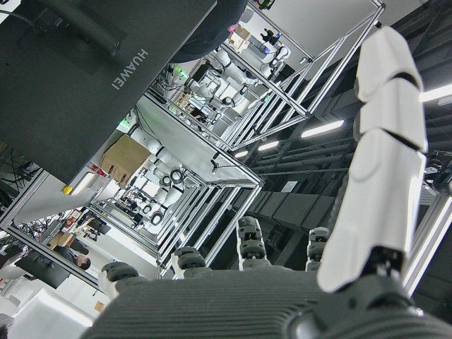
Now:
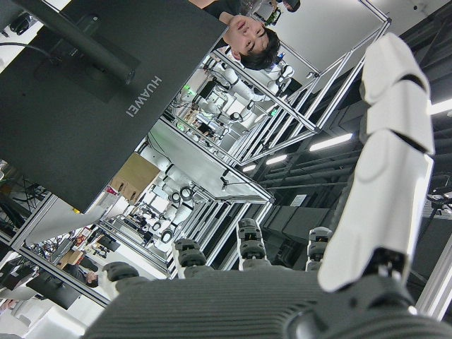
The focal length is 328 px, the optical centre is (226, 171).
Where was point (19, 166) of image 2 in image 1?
[2, 136]
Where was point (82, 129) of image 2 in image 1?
[67, 101]
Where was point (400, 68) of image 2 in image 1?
moved
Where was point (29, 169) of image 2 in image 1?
[12, 139]
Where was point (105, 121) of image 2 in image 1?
[90, 93]
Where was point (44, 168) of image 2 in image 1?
[28, 139]
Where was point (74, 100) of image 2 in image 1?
[59, 71]
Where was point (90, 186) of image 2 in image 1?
[75, 158]
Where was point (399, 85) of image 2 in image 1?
moved
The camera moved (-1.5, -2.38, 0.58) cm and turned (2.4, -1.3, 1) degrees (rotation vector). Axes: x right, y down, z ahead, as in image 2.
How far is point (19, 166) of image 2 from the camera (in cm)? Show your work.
Same point in image 1: (2, 136)
Lens distortion: small
Corrected for the turn = (2, 136) rotated by (-2.4, 1.3, -1) degrees = (13, 154)
Parallax in y = 154 - 166 = -12 px
Pixels from centre = 154 - 171 = -17 px
Depth = (focal length * move down - pixels from centre * move ahead) / parallax = (328 * (-2.38) - (-17) * 0.58) / (-12) = (-780.64 - (-9.86)) / (-12) = -770.78 / (-12) = 64.2 cm
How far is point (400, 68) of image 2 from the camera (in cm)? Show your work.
Same point in image 1: it moved, so can't triangulate
Depth by eye ~ 9.6 cm
